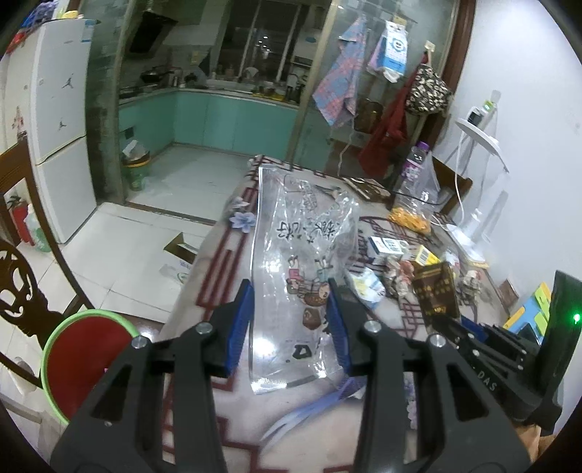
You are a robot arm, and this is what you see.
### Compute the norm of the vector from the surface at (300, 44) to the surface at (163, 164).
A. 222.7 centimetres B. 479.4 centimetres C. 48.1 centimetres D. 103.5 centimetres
A.

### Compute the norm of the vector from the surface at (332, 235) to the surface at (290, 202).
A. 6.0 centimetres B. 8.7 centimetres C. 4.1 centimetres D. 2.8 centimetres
D.

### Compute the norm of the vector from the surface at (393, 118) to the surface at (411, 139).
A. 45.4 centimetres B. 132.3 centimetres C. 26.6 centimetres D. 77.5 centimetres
C.

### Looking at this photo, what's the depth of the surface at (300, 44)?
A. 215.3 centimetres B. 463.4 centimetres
A.

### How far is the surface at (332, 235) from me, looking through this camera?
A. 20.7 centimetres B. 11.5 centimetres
B.

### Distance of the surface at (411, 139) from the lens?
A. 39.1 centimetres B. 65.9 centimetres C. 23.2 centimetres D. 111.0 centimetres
D.

